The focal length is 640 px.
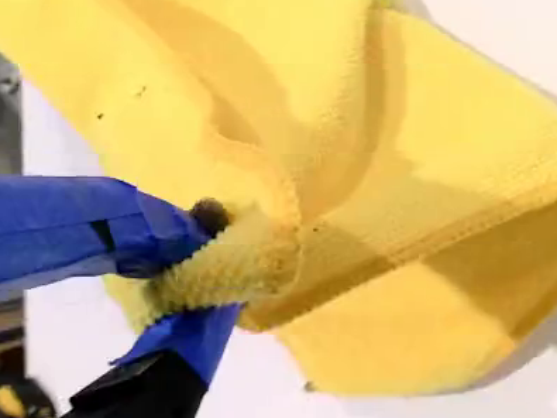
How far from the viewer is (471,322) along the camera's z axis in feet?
0.715

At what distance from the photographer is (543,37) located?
0.199 meters

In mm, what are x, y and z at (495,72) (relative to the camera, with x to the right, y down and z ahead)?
(70, -44, 204)

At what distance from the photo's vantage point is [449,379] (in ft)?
0.752

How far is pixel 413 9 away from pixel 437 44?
2.8 cm

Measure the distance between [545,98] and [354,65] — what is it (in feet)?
0.222

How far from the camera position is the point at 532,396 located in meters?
0.222

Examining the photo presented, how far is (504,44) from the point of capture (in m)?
0.210

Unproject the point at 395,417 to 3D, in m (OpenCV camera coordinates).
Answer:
(0.051, 0.090, 0.276)

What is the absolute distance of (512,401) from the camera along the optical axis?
0.229 meters

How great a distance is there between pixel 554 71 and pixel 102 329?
0.488 metres

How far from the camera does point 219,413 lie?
0.401m

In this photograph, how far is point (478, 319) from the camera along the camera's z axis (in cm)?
21.6

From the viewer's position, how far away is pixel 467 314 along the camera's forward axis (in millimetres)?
218

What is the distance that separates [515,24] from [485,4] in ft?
0.045

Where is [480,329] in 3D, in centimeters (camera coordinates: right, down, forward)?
(6.9, 4.1, 21.6)

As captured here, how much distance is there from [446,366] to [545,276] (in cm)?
5.3
